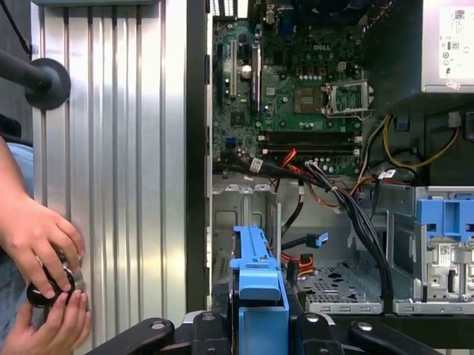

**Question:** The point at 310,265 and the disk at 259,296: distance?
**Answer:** About 0.222 m, straight-line.

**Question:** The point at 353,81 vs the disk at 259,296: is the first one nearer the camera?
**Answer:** no

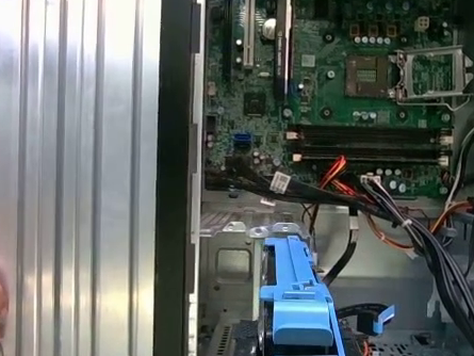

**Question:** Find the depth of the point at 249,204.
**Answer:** I'd estimate 0.431 m.

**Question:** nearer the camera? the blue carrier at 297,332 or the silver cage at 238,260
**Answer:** The nearer one is the blue carrier.

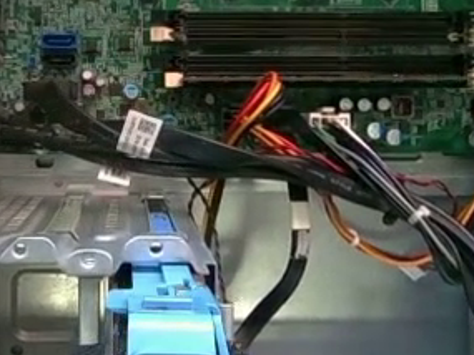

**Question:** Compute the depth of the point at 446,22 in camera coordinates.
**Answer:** About 0.325 m from the camera.

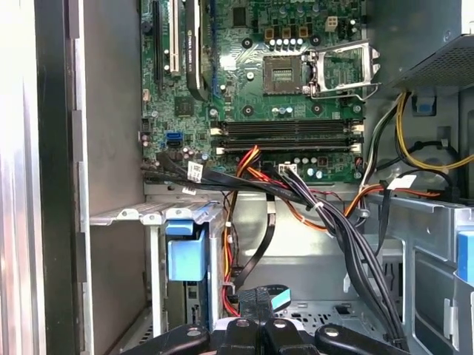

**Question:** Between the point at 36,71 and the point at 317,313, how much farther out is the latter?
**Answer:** My estimate is 0.155 m.

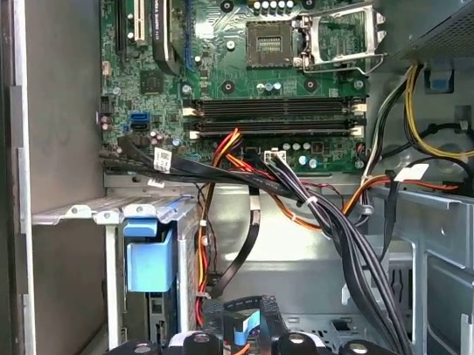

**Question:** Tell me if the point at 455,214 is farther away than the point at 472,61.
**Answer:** no

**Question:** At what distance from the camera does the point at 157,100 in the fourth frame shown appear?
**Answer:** 0.330 m, roughly.

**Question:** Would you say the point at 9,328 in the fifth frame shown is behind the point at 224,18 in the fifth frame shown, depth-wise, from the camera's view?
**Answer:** no

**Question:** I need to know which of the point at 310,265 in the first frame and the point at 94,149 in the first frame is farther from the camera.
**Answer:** The farther one is the point at 94,149 in the first frame.

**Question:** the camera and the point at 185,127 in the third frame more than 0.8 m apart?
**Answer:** no

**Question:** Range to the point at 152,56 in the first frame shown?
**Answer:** 0.477 m, roughly.

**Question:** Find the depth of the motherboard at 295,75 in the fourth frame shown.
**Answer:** 0.318 m from the camera.

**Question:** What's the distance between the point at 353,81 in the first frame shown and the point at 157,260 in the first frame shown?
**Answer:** Straight line: 0.421 m.

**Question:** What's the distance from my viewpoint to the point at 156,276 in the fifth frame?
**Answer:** Approximately 0.185 m.

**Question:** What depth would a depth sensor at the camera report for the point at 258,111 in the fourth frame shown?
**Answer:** Estimated at 0.324 m.

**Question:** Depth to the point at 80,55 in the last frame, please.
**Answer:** It's roughly 0.281 m from the lens.

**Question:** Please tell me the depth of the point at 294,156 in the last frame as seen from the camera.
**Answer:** 0.320 m.

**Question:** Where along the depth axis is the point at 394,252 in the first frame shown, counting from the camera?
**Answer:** 0.366 m or so.

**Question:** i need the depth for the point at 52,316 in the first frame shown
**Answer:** Estimated at 0.436 m.

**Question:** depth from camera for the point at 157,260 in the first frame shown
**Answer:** Around 0.487 m.

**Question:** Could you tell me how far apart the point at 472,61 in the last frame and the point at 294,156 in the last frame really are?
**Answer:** I get 0.168 m.

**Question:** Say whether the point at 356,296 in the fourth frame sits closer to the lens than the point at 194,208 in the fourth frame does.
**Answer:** no

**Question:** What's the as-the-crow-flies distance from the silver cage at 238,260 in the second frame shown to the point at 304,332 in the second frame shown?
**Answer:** About 0.319 m, straight-line.

